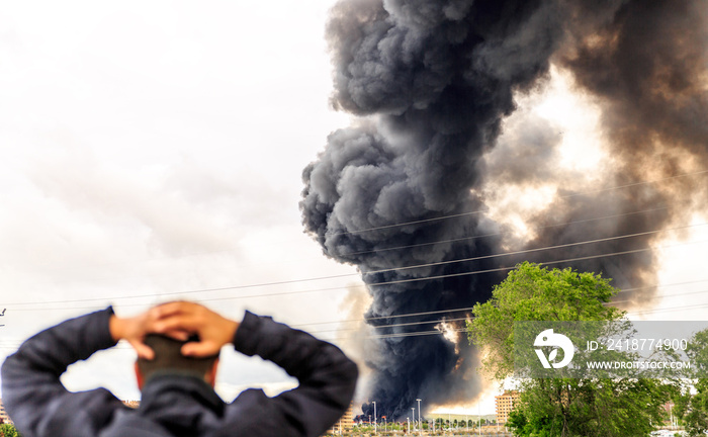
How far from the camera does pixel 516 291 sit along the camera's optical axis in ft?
128

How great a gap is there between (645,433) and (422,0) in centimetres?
4855

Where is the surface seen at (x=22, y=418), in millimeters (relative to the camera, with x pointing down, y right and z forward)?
(859, -1425, 2562)

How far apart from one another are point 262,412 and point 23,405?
1.04 meters

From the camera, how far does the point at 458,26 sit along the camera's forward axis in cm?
6856

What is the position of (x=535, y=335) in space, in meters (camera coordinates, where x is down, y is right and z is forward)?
(6.39, 9.93, 32.59)

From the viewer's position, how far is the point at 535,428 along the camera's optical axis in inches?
1459

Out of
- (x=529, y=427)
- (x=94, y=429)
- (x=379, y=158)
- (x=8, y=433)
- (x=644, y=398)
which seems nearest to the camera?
(x=94, y=429)

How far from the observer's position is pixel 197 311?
2.59 meters

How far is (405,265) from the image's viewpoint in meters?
79.1

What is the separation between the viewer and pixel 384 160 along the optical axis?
244 ft

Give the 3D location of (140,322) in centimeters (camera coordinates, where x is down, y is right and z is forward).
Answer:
(45, -94, 261)

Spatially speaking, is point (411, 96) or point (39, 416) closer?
point (39, 416)

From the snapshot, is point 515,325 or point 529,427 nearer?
point 515,325

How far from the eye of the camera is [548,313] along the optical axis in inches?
1289

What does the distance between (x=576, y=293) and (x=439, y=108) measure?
42.1 m

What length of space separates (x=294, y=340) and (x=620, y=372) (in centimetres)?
3263

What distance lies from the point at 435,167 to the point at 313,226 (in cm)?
1839

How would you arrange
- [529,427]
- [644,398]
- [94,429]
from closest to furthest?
[94,429], [644,398], [529,427]

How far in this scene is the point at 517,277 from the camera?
39375 mm

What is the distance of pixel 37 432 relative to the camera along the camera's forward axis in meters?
2.52

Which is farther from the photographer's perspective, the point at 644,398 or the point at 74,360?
the point at 644,398

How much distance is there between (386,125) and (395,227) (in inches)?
493
